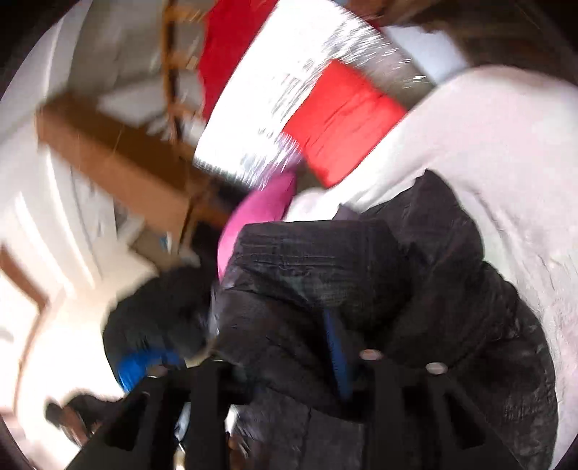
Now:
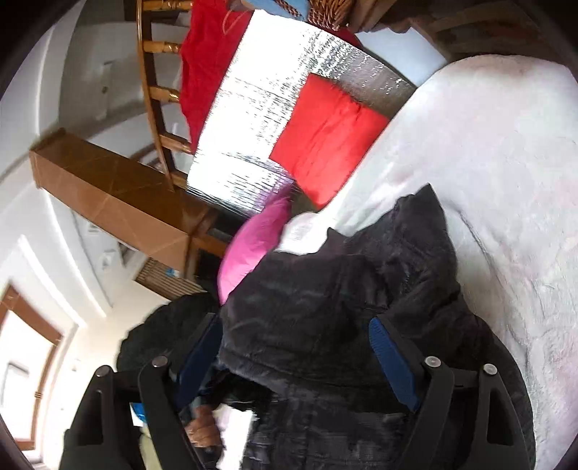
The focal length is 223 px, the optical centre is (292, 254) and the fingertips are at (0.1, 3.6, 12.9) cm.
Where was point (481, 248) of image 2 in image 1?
[496, 226]
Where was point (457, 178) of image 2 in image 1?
[472, 167]
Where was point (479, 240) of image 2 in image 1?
[494, 219]
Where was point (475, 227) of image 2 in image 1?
[490, 208]
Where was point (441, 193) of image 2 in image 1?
[457, 179]
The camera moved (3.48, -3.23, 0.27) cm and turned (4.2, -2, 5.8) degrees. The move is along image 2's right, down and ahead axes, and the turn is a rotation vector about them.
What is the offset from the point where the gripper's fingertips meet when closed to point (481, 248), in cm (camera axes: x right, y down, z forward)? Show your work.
Same point in image 1: (496, 226)
Lens distortion: too large to triangulate
Estimated depth ≈ 15.3 cm
Right of the camera ≈ 17.8 cm
Down from the camera ≈ -0.6 cm
From the fingertips = (right, down, depth) - fingertips = (17.8, -0.6, 15.3) - (0.1, 3.6, 12.9) = (17.7, -4.2, 2.4) cm
Would the fingertips close on that exact spot? no
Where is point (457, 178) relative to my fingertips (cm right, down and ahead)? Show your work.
Same point in image 1: (472, 167)
Lens distortion: too large to triangulate
Estimated depth ≈ 20.7 cm
Right of the camera ≈ 20.4 cm
Down from the camera ≈ -9.4 cm
From the fingertips = (right, down, depth) - fingertips = (20.4, -9.4, 20.7) - (0.1, 3.6, 12.9) = (20.3, -13.0, 7.8) cm
Would the fingertips close on that exact spot? no
